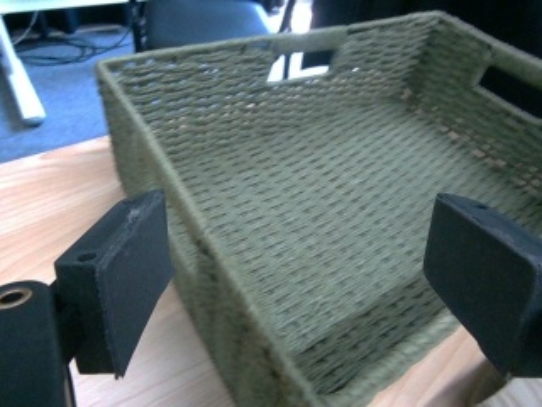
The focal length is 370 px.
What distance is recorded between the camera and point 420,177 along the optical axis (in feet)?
1.298

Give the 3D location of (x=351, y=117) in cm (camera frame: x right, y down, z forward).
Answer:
(9.9, -10.6, 45.7)

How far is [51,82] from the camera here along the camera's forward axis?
60.59 inches

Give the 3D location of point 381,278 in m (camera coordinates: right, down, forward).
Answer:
(0.090, 0.061, 0.299)

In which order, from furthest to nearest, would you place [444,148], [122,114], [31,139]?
[31,139] > [444,148] > [122,114]

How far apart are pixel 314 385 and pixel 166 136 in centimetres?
23.3

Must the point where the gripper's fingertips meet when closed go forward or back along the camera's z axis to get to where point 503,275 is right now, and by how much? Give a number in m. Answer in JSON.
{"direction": "back", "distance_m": 0.039}

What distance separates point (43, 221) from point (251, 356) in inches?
9.12

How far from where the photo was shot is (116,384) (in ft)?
0.724

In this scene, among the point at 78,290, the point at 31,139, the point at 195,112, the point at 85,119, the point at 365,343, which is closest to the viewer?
the point at 78,290

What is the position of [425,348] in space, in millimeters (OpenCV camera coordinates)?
(62, 58, 148)

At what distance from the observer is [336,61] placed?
1.253 ft

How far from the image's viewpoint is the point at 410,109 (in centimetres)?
48.9

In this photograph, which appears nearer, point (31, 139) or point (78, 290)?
point (78, 290)

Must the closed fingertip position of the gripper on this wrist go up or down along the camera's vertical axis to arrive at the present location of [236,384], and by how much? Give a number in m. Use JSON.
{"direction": "down", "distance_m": 0.090}

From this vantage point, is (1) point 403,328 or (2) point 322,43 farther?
(2) point 322,43

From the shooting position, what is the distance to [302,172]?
1.229ft

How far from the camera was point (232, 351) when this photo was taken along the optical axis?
0.181 meters

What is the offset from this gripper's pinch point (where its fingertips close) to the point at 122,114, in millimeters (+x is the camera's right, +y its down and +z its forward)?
(-102, -64, 119)

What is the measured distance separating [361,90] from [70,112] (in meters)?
1.331

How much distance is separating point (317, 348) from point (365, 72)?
31.1 centimetres

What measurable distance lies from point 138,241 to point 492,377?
27.7cm

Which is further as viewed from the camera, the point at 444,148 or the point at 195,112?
the point at 444,148

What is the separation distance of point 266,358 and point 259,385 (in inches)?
1.12

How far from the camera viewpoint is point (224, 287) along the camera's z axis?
15.9 centimetres

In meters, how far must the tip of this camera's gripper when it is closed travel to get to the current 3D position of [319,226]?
0.217

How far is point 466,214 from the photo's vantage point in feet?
0.282
